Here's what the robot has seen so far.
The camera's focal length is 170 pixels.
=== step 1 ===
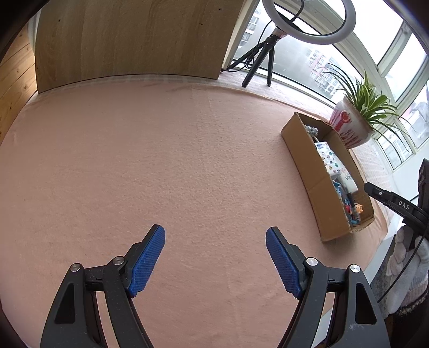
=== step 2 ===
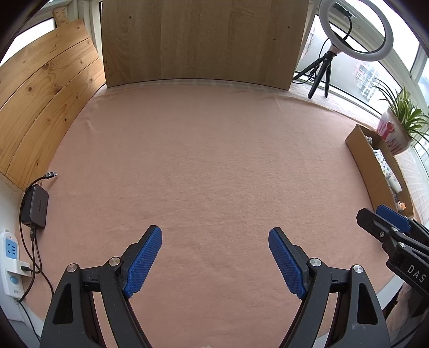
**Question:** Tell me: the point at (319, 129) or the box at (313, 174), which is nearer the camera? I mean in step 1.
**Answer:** the box at (313, 174)

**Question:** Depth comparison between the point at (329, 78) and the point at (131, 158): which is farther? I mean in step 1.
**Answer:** the point at (329, 78)

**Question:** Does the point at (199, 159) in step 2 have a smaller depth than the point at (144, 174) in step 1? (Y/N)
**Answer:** N

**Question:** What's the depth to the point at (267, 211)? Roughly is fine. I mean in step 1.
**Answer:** 227 millimeters

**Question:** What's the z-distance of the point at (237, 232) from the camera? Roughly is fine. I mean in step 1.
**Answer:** 198 millimeters

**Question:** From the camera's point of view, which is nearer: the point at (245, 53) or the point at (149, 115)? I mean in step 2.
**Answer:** the point at (149, 115)

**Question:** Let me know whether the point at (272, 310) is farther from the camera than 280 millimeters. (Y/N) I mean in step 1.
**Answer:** N

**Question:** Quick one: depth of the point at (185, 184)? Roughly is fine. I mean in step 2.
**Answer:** 219 millimeters

